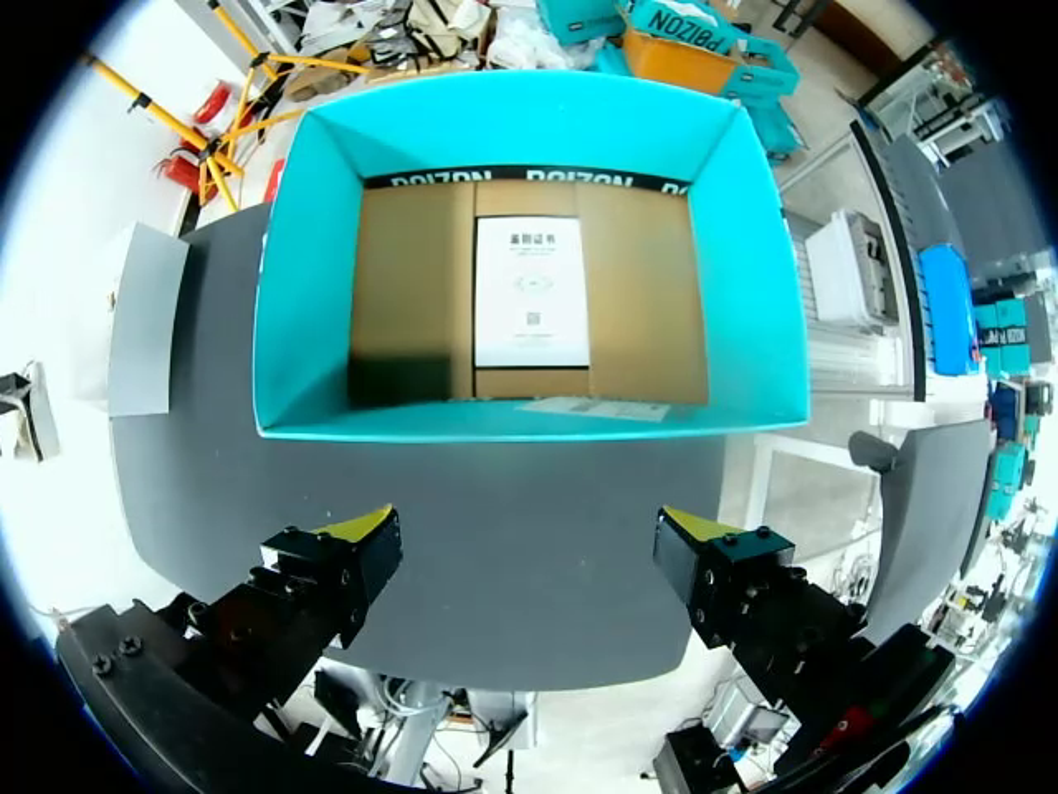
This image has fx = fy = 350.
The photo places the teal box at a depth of 28.6 cm.
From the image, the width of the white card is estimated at 11.3 cm.
